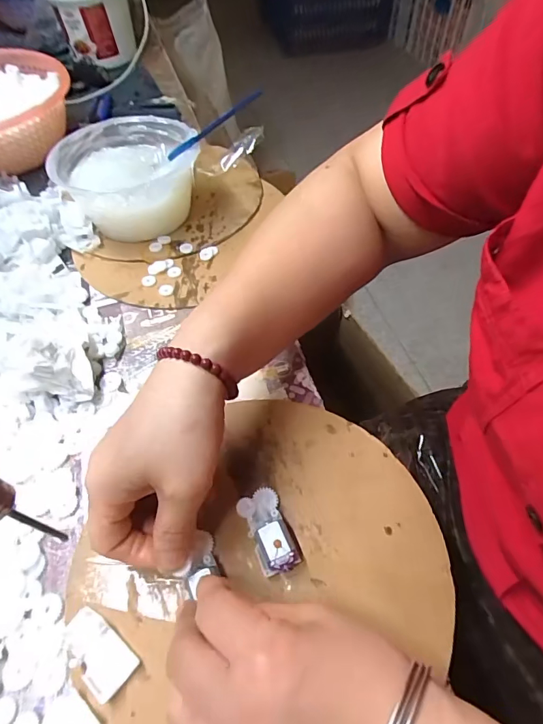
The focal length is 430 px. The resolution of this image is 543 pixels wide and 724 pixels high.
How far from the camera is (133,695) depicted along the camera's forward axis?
9.11 inches

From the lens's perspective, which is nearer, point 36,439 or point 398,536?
point 398,536

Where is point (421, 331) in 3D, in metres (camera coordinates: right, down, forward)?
(0.445, -0.092, 1.284)

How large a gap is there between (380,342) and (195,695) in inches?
43.80

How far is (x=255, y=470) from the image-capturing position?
11.93 inches

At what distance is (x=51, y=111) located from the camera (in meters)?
0.534

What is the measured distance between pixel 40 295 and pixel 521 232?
368 mm

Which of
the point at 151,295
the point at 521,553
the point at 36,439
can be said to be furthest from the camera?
the point at 151,295

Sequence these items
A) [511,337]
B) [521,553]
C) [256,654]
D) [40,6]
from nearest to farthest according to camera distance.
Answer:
[256,654]
[511,337]
[521,553]
[40,6]

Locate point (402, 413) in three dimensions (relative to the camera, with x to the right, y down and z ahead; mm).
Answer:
(132, 52, 437)

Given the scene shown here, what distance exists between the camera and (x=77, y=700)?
0.754 feet

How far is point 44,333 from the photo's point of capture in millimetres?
351

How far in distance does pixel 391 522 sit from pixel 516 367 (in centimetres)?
12.7

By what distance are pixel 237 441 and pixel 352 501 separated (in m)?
0.090

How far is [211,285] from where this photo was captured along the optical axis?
41.6cm

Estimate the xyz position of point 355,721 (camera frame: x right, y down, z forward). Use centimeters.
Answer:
(3.3, 14.0, 16.9)

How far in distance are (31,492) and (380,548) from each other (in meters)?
0.237

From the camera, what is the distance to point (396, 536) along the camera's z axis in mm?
274

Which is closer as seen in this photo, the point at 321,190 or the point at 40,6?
the point at 321,190

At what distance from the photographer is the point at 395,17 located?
2243 mm

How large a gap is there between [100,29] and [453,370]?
3.607 ft

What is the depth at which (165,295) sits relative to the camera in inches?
16.11

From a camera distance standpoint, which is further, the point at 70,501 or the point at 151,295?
the point at 151,295
